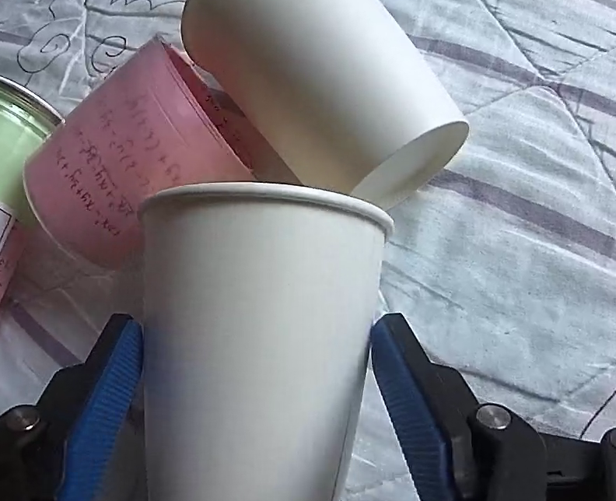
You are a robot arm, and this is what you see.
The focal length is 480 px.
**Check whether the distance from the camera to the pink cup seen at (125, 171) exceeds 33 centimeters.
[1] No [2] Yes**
1

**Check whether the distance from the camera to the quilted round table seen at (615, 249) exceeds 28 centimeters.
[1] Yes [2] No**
2

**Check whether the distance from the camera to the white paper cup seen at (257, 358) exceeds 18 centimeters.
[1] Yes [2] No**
2

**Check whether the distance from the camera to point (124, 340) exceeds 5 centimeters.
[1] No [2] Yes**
2

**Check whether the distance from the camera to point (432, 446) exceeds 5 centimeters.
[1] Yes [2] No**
1

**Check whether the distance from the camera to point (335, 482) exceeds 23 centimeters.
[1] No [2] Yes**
1

